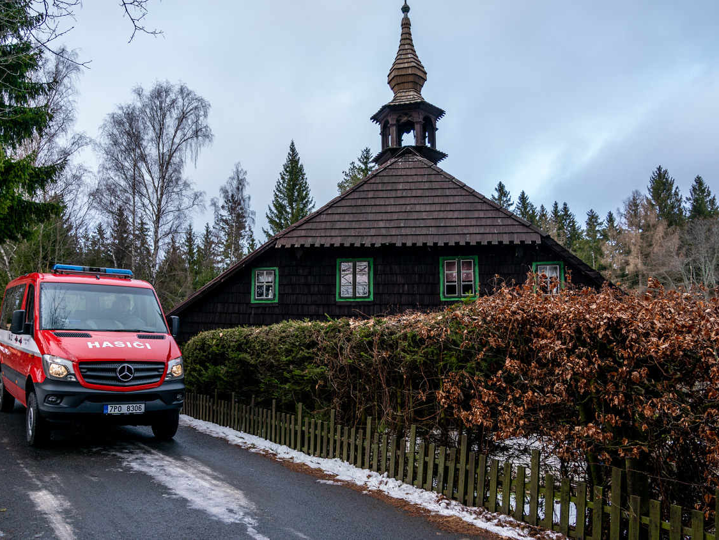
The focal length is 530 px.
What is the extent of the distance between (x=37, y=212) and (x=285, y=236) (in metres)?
7.71

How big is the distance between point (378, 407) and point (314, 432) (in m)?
1.26

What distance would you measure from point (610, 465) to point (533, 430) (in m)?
0.65

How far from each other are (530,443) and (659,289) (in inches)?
73.6

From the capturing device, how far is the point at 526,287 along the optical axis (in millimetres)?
5172

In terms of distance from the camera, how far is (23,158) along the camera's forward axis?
1522cm

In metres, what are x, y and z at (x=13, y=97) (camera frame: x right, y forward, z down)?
(-11.23, 16.52, -5.58)

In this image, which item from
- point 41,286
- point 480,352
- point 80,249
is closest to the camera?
point 480,352

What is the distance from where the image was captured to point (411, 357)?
600 cm

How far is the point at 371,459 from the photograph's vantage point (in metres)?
6.61

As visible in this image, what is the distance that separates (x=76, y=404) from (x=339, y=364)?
346cm

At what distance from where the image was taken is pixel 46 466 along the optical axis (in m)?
6.27

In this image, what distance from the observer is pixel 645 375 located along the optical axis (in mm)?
4225

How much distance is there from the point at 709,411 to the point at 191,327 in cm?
1640

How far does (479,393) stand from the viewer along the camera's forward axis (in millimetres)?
5404

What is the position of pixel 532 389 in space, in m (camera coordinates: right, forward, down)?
(1.58, 5.02, 1.11)

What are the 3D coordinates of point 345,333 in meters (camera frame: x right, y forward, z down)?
(-0.19, 6.91, 0.83)

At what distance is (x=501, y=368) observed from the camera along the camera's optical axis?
5.39 metres

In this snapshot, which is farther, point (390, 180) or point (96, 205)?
point (96, 205)

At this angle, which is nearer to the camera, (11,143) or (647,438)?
(647,438)

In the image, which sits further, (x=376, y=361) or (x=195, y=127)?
(x=195, y=127)

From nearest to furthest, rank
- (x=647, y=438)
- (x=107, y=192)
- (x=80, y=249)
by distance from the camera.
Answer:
(x=647, y=438), (x=107, y=192), (x=80, y=249)

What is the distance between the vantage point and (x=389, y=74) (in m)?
22.5
